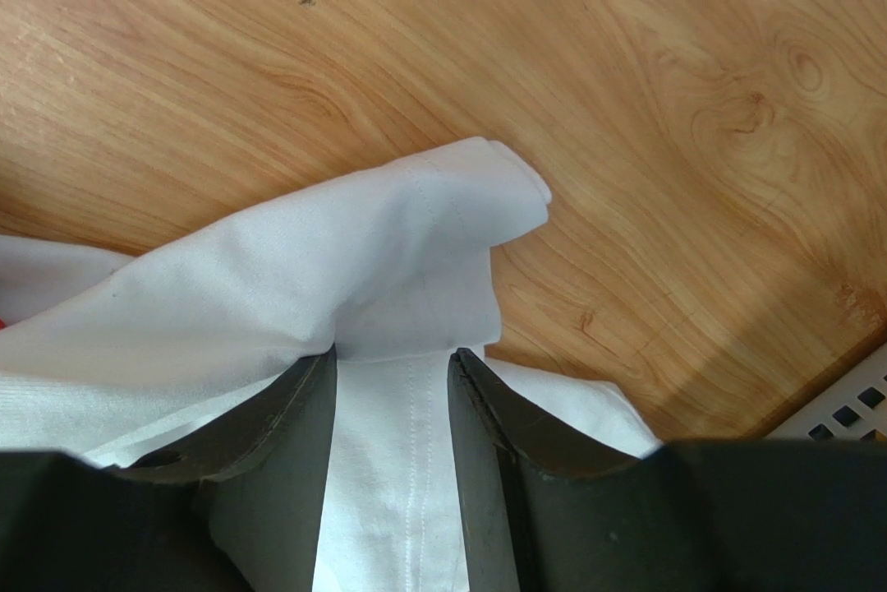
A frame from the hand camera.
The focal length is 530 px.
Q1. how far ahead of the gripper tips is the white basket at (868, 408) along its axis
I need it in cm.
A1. 0.7

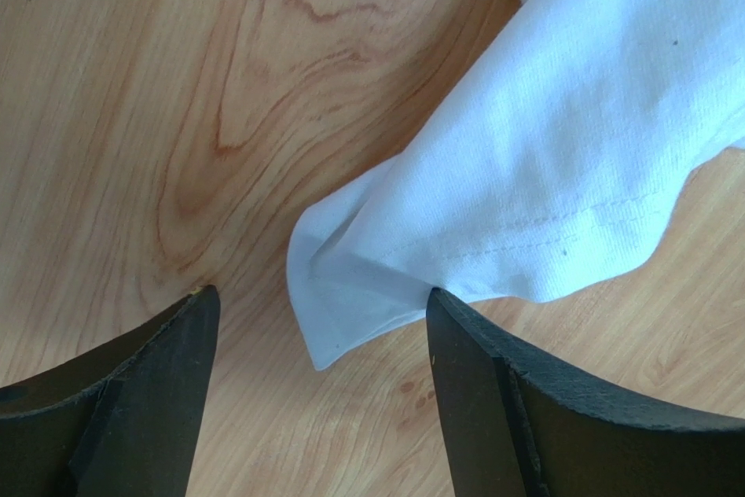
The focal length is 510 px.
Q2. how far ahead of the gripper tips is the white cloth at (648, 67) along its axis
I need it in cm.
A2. 1.5

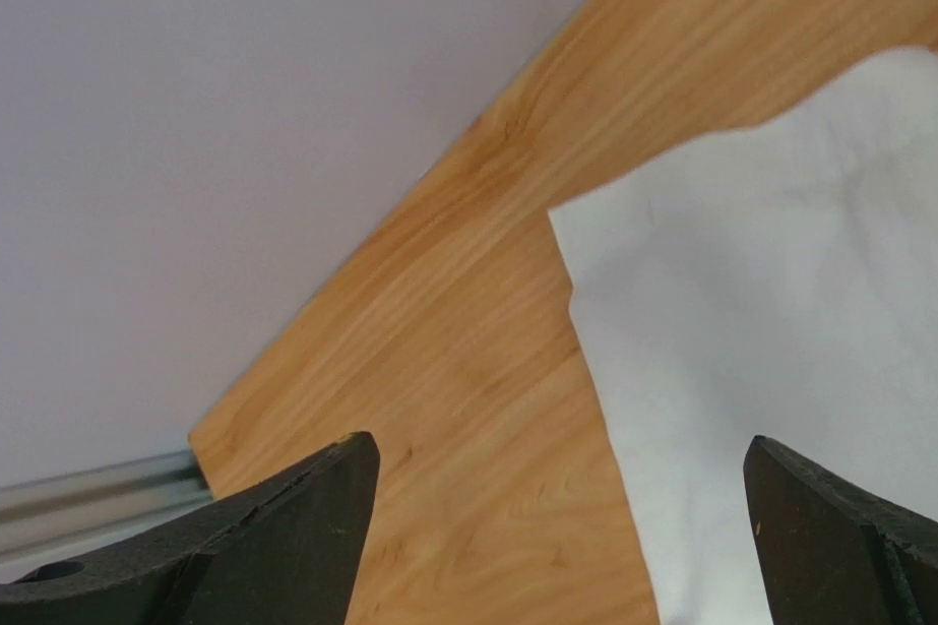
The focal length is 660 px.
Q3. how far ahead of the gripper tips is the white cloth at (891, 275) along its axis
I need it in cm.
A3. 6.9

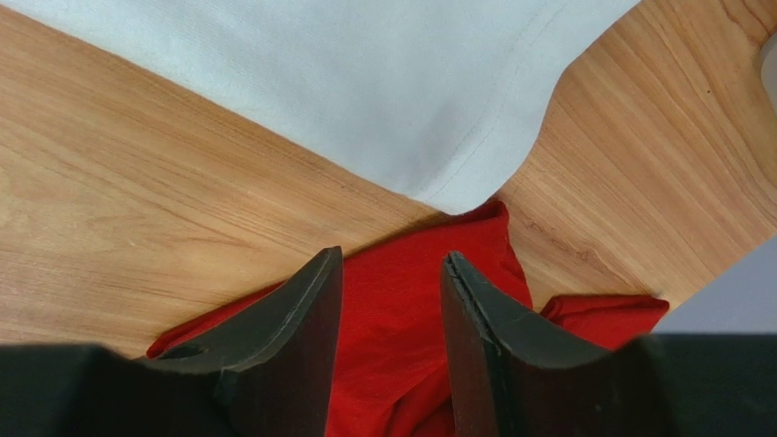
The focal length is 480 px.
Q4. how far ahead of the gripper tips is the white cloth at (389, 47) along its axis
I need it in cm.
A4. 4.5

